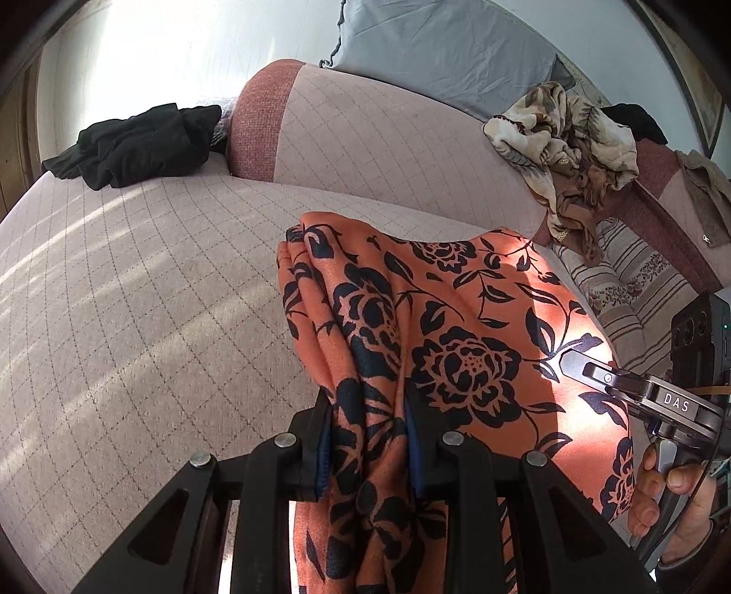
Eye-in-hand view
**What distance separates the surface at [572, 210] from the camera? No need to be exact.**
About 22 inches

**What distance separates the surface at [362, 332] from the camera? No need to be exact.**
About 4 inches

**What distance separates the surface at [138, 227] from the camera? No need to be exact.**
About 9 inches

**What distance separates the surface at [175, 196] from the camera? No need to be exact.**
About 11 inches

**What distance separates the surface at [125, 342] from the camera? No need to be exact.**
About 6 inches

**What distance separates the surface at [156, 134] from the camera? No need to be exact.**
About 11 inches

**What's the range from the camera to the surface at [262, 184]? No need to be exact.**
About 14 inches

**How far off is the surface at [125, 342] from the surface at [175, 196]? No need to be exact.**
About 9 inches

